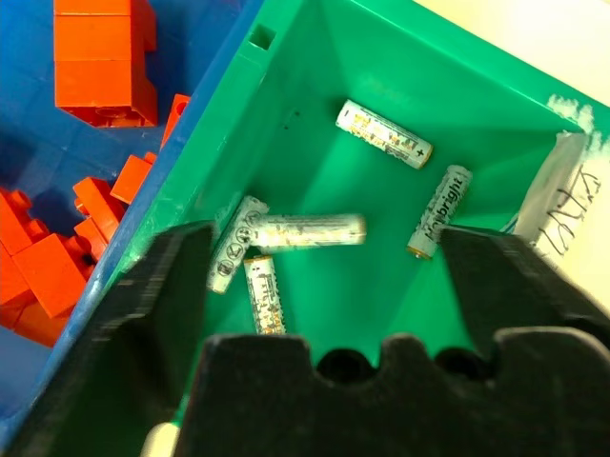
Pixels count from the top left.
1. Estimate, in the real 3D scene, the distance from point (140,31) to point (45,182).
84 millimeters
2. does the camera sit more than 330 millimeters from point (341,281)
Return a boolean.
false
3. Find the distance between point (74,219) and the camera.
175 millimeters
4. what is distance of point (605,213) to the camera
199 millimeters
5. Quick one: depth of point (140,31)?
168 millimeters
